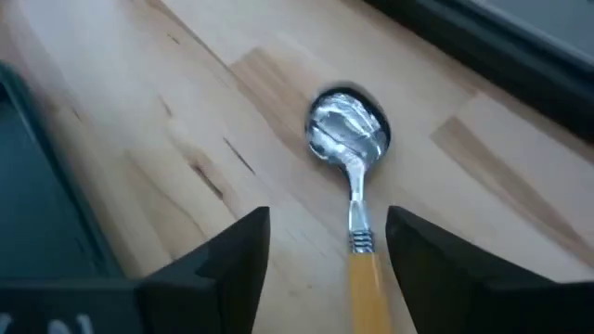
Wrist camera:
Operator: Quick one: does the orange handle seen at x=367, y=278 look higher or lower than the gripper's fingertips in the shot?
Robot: The orange handle seen at x=367, y=278 is lower in the shot.
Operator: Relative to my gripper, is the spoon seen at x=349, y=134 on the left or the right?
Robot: Right, as far as I can tell.
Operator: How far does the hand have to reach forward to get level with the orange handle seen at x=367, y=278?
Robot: Roughly 0.4 in.
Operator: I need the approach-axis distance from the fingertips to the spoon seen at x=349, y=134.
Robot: Around 2.3 in to go.
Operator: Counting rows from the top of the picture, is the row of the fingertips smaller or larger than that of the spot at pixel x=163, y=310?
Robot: The row number is smaller for the fingertips.
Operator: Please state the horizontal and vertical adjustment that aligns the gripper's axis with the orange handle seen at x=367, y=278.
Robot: Shift 0.7 in right and 1.4 in down.
